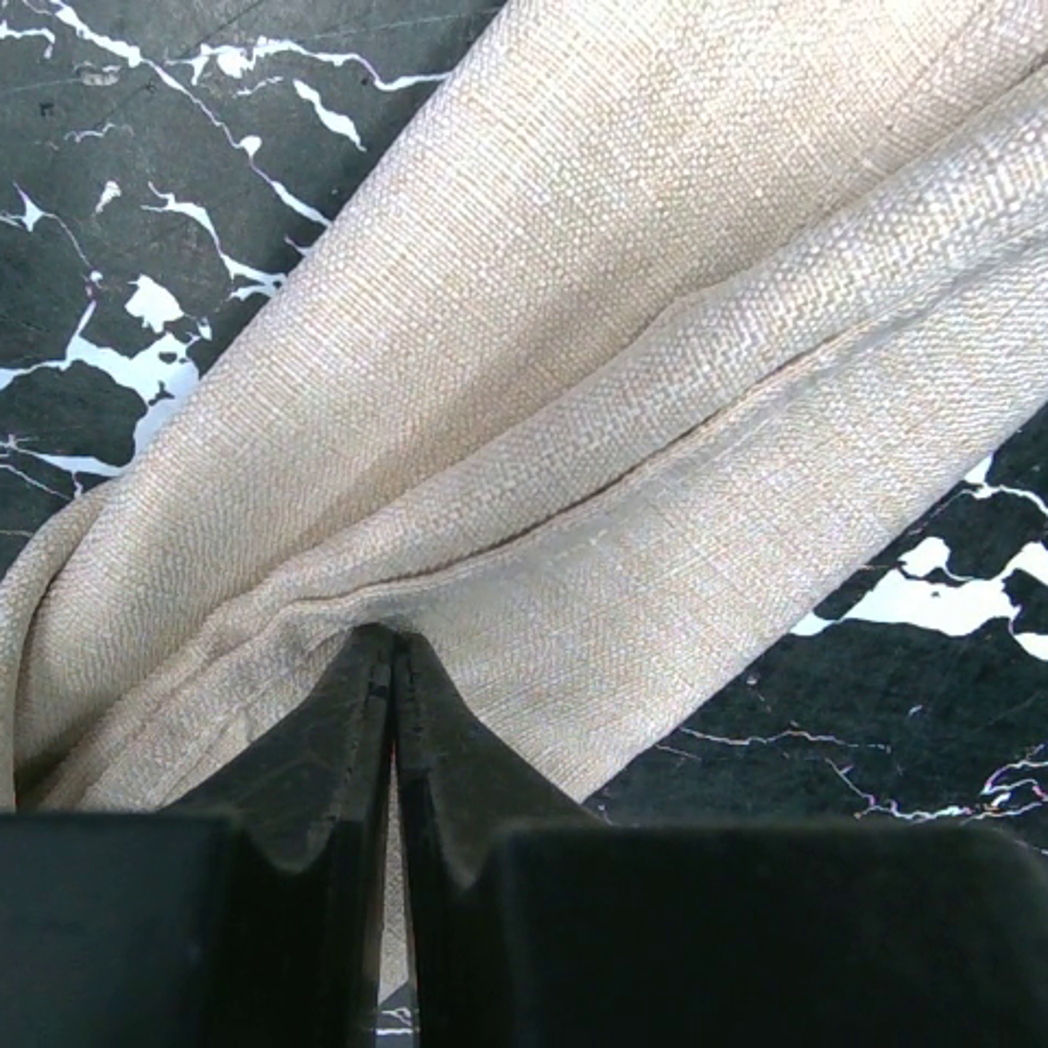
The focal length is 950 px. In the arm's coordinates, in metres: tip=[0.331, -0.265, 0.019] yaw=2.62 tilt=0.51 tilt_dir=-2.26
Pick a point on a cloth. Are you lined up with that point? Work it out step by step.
Cloth: at (708, 239)
Going straight down, the gripper lands at: (385, 624)
Offset right in the picture ≈ 0.043 m
Offset up in the picture ≈ 0.062 m
Picture right, in the arm's axes = (cos(yaw), sin(yaw)) = (cos(2.62), sin(2.62)) = (-0.867, 0.498)
Picture up, in the arm's axes = (-sin(yaw), cos(yaw)) = (-0.498, -0.867)
Move = offset right · picture right + offset up · picture up = 0.043 · (-0.867, 0.498) + 0.062 · (-0.498, -0.867) = (-0.068, -0.032) m
Goal = tip + move = (0.331, -0.265) + (-0.068, -0.032) = (0.263, -0.297) m
Length of the move = √((-0.068)² + (-0.032)²) = 0.075 m
Lined up (within 0.02 m)? 0.075 ≥ 0.02, so no
